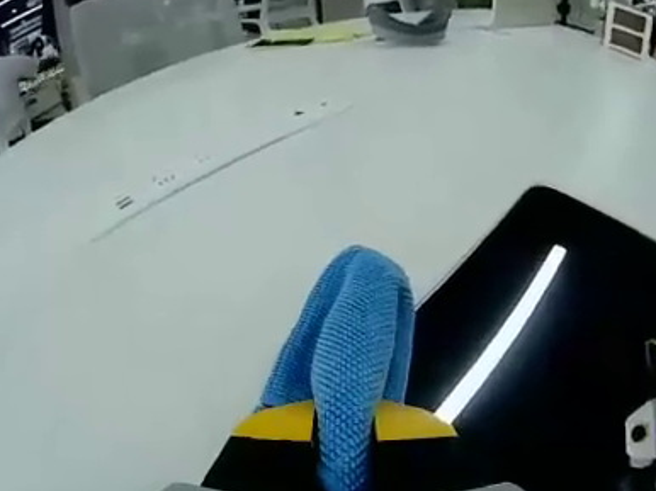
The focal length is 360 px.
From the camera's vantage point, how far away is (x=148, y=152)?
13.61 inches

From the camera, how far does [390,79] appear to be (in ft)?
1.444

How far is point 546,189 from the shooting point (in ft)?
0.733

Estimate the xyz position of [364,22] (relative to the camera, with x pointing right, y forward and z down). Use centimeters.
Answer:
(10.2, 88.4, -63.7)

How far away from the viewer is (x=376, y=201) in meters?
0.236

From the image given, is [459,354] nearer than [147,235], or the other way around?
[459,354]

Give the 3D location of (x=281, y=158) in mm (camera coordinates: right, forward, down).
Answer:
(-39, 293, -72)

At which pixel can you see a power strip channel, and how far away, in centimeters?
[220,152], 31.6 centimeters

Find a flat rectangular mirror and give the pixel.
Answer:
(585,372)

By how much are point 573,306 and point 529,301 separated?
2.6 centimetres

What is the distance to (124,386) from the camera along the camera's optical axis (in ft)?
0.482

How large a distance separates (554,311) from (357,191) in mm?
150

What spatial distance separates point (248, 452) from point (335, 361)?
0.136 feet

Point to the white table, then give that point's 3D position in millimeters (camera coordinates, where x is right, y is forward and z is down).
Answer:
(109, 338), at (-122, 169, 52)

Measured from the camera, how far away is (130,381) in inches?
5.86

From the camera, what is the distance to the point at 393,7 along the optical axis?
1231 mm

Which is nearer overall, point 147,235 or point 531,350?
point 531,350

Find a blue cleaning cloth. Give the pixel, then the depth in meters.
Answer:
(350, 338), 0.112 meters

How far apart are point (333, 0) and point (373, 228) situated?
4.657m

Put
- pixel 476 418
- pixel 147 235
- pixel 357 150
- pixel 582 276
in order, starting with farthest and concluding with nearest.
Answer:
pixel 357 150 > pixel 147 235 > pixel 582 276 > pixel 476 418

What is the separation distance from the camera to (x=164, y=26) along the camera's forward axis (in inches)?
29.81
